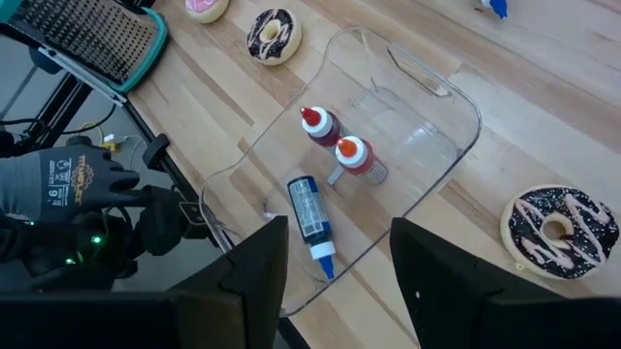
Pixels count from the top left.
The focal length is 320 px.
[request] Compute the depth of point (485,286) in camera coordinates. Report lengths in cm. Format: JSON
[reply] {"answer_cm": 6.1}
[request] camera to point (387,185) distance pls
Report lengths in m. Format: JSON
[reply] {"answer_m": 0.370}
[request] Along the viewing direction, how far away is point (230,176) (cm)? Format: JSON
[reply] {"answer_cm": 46.4}
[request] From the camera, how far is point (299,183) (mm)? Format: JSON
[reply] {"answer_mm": 378}
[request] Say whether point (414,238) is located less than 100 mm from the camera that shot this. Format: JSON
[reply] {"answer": true}
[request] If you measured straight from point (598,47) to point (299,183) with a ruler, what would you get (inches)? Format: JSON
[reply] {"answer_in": 13.2}
